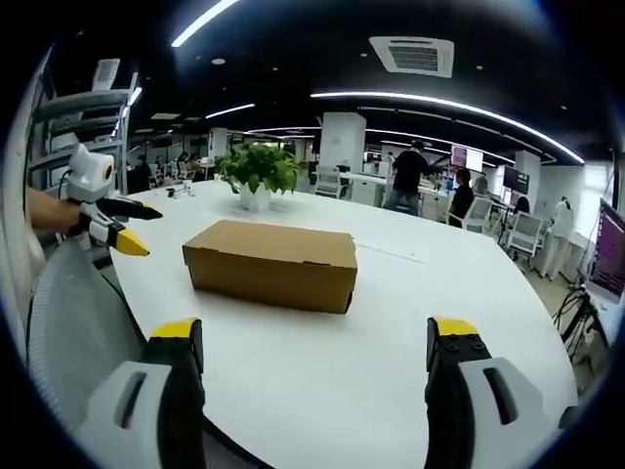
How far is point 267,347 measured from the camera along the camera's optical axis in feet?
0.804

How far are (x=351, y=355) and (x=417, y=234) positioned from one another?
0.650m

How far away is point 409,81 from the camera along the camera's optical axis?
2.387 metres

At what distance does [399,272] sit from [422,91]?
12.142 ft

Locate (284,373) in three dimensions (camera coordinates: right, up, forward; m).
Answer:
(-0.035, -0.175, 0.207)

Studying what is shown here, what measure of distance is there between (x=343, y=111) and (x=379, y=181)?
314.0 cm

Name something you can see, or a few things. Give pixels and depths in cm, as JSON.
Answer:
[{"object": "white table", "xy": [410, 322], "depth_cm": 30.1}]

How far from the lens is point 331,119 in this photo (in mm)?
5242

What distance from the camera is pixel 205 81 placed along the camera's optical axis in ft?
9.505

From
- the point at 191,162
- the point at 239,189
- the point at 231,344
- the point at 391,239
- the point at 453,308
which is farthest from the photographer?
the point at 191,162

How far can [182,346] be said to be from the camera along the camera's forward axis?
2.71 inches

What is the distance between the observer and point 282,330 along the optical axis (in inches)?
11.00

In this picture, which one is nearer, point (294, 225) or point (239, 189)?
point (294, 225)

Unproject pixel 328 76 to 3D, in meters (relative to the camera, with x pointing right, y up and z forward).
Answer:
(0.271, 2.700, 2.855)

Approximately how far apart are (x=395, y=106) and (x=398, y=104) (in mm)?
191

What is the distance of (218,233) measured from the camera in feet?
1.231

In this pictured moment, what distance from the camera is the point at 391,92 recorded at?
3.031 meters

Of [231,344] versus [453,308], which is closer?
[231,344]
